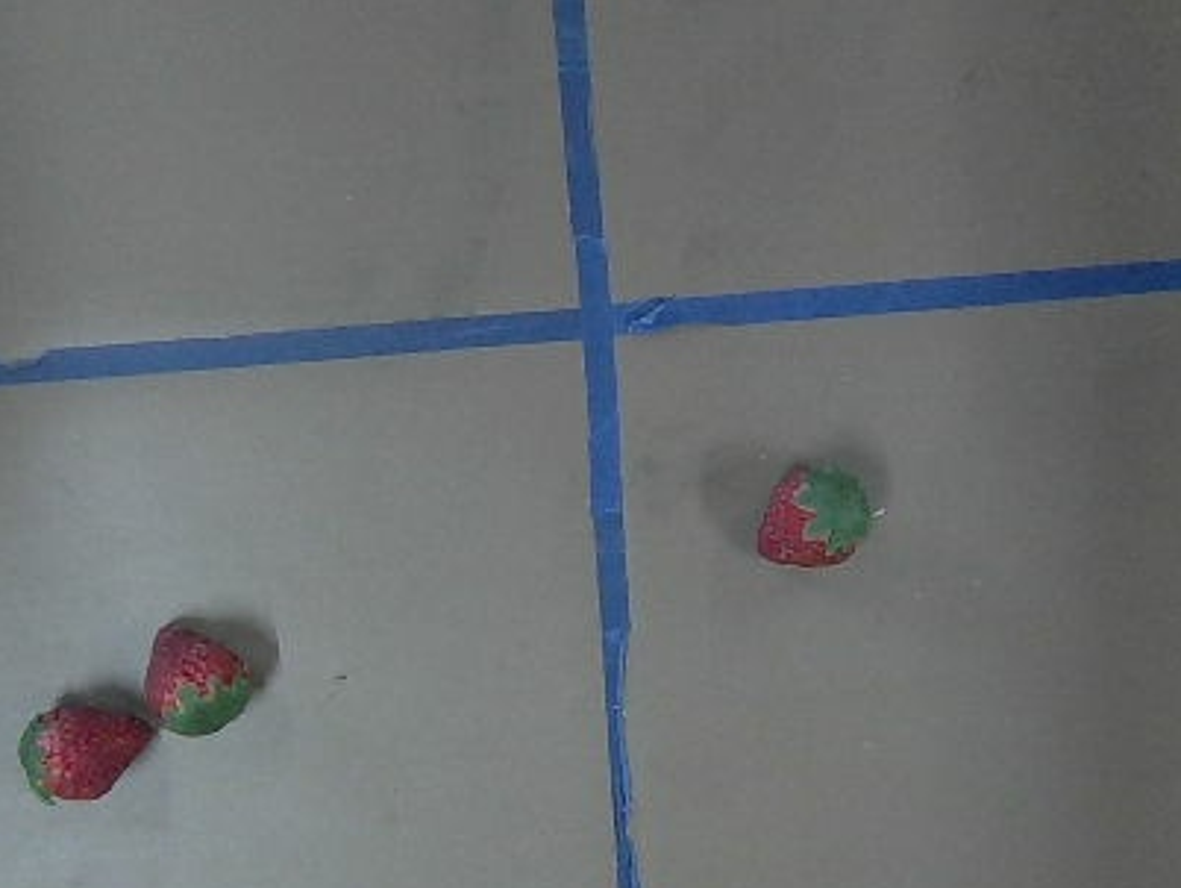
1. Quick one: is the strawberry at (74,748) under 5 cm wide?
yes
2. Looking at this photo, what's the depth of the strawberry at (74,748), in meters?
about 0.425 m
